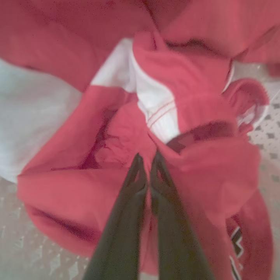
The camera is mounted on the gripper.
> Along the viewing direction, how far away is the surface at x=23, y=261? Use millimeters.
130
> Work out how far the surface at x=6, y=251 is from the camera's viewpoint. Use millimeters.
128
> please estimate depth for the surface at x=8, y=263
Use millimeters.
124
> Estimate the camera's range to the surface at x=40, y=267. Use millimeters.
132
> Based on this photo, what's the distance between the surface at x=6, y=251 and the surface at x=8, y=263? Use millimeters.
8
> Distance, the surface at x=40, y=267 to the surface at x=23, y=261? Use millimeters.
11
